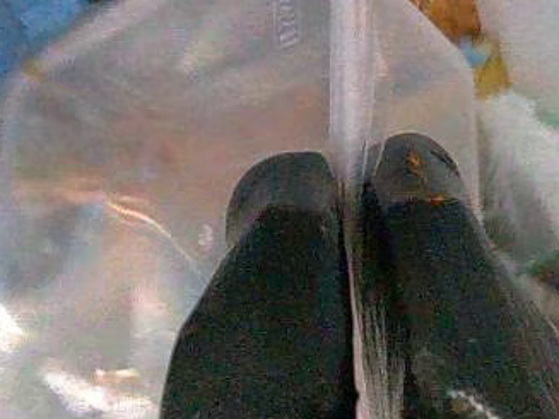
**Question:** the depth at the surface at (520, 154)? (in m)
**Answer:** 0.327

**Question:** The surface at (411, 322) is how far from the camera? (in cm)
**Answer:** 6.5

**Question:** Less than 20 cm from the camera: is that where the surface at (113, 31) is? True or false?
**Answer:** true

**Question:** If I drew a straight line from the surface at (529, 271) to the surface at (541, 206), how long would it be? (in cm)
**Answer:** 4.0

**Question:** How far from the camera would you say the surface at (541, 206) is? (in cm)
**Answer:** 33.3

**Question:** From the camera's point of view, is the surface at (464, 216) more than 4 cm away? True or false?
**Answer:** true

